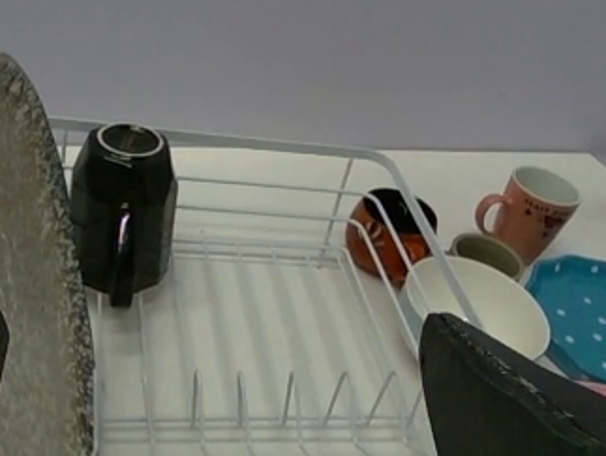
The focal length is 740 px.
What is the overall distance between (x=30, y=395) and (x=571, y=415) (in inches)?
11.90

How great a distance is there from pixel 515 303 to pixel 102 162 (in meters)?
0.353

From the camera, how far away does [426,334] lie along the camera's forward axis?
149mm

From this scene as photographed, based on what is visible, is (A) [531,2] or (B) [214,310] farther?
(A) [531,2]

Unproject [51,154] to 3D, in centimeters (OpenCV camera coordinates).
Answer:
(-14.7, -4.3, 41.8)

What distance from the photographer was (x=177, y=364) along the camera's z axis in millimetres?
541

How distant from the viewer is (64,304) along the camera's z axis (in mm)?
449

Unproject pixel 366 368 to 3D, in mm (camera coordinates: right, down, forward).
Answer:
(50, 112, 592)

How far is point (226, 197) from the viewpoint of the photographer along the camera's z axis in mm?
731

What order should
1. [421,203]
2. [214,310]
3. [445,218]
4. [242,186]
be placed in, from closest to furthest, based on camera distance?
[214,310] → [421,203] → [242,186] → [445,218]

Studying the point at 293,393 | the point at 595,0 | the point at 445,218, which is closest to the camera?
the point at 293,393

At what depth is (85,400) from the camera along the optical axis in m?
0.450

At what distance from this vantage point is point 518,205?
0.716m

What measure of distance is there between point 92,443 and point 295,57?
1.530 ft

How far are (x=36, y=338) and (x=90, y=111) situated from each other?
39.6 centimetres

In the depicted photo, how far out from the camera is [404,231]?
26.28 inches

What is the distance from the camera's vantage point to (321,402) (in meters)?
0.551

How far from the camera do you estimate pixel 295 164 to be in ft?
2.678

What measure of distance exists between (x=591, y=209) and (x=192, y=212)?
498 millimetres

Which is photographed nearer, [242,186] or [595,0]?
[242,186]

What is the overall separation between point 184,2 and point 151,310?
296mm

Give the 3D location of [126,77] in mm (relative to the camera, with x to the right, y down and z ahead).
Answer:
(-173, -147, 709)

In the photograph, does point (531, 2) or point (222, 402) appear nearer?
point (222, 402)
